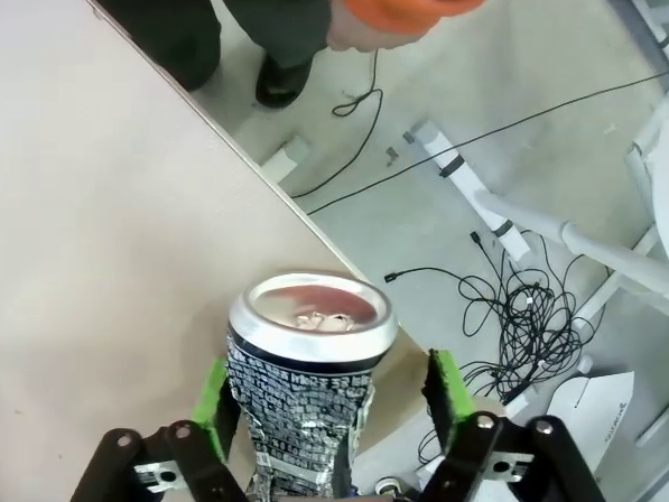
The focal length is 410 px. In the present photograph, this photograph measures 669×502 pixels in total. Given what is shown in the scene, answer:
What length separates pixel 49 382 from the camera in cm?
15.1

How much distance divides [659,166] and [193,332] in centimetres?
23.1

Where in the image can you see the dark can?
[304,390]

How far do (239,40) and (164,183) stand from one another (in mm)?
937

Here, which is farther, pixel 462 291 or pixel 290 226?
pixel 462 291

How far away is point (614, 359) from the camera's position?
1208 mm

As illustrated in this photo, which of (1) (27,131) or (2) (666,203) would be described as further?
(2) (666,203)

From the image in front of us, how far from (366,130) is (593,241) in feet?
2.033

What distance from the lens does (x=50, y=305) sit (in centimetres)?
14.2

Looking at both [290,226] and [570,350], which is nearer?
[290,226]

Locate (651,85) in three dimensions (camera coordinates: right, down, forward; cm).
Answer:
(109.3, -56.8, 99.3)

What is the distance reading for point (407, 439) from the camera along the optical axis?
1.220m

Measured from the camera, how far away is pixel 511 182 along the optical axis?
1.041 m

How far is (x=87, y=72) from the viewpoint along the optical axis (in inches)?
4.73

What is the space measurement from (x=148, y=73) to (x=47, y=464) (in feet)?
0.701

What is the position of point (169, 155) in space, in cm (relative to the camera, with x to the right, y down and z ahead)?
(-5.8, -3.4, 13.1)

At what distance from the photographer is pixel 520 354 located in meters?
1.161

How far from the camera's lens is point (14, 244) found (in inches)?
5.27
